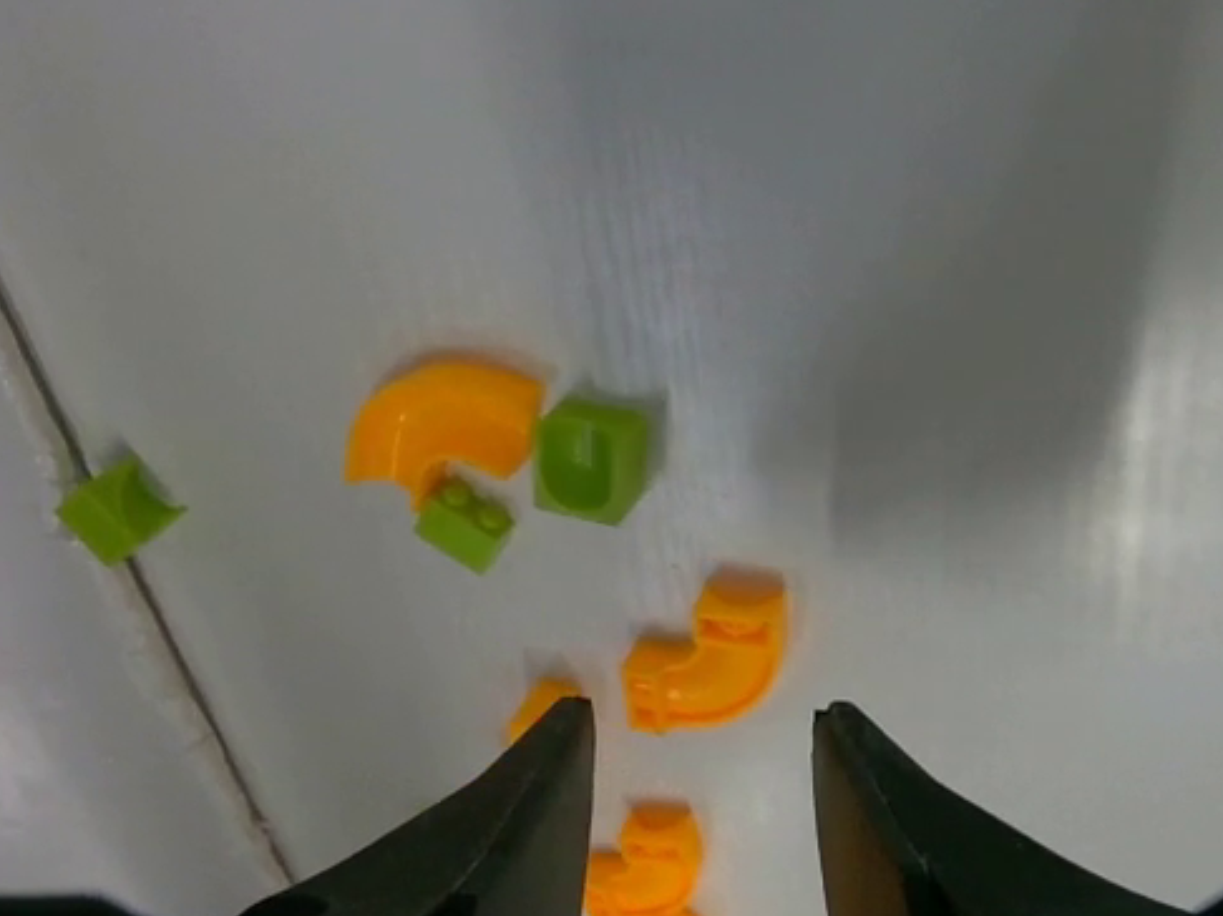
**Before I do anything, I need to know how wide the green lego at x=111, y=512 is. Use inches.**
0.7 inches

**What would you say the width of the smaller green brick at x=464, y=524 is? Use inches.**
0.5 inches

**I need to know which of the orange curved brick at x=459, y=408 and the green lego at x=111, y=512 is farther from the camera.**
the green lego

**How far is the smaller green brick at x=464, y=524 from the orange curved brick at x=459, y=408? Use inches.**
0.9 inches

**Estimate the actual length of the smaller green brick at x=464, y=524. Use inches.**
0.7 inches

